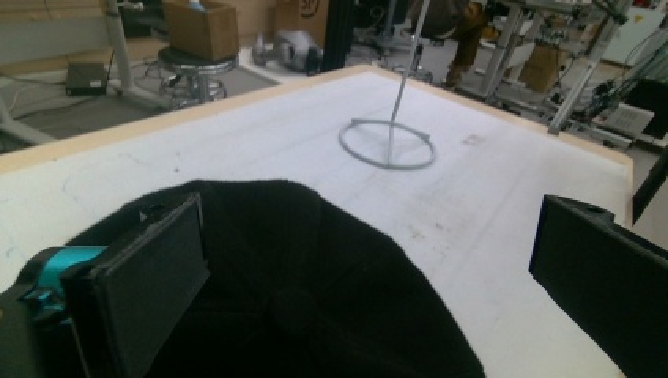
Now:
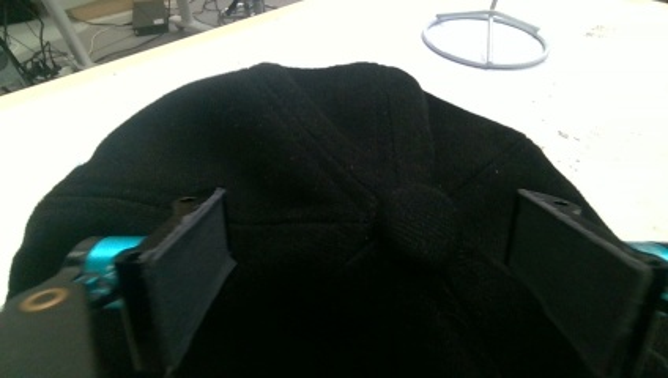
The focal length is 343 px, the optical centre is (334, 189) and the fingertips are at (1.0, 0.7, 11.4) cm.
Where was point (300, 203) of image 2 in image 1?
[218, 298]
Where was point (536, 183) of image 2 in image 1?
[393, 276]
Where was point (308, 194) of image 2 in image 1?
[224, 291]
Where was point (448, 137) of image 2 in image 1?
[336, 240]
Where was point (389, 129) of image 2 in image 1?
[287, 242]
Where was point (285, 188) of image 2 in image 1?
[208, 285]
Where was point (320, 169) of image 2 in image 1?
[232, 274]
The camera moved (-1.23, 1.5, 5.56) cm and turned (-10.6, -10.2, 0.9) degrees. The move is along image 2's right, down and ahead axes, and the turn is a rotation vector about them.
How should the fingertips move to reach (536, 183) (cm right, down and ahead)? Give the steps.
Same point in image 1: (393, 276)
Lens distortion: small
With the camera's turn undone = (393, 276) rotated by (10.6, 10.2, -0.9) degrees = (457, 212)
Parallax in x = 457 - 536 = -79 px
Pixels from centre = 457 - 334 = 123 px
Depth = (focal length · move right - pixels from centre · move ahead) / parallax = (343 · (-1.23) - 123 · 5.56) / (-79) = (-421.89 - 683.88) / (-79) = -1105.77 / (-79) = 14.0 cm
Right of the camera = (x - centre x) · depth / focal length = (536 - 334) · 14.0 / 343 = 8.2 cm
Down from the camera = (y - centre y) · depth / focal length = (183 - 189) · 14.0 / 343 = -0.2 cm
From the fingertips = (right, down, depth) - fingertips = (8.2, -0.2, 14.0) - (1.0, 0.7, 11.4) = (7.2, -0.9, 2.6) cm
Between the fingers? no
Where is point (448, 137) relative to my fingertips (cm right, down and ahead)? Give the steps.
Same point in image 1: (336, 240)
Lens distortion: small
With the camera's turn undone = (336, 240) rotated by (10.6, 10.2, -0.9) degrees = (398, 176)
Parallax in x = 398 - 448 = -50 px
Pixels from centre = 398 - 334 = 64 px
Depth = (focal length · move right - pixels from centre · move ahead) / parallax = (343 · (-1.23) - 64 · 5.56) / (-50) = (-421.89 - 355.84) / (-50) = -777.73 / (-50) = 15.6 cm
Right of the camera = (x - centre x) · depth / focal length = (448 - 334) · 15.6 / 343 = 5.2 cm
Down from the camera = (y - centre y) · depth / focal length = (137 - 189) · 15.6 / 343 = -2.4 cm
From the fingertips = (right, down, depth) - fingertips = (5.2, -2.4, 15.6) - (1.0, 0.7, 11.4) = (4.2, -3.1, 4.2) cm
Between the fingers? no
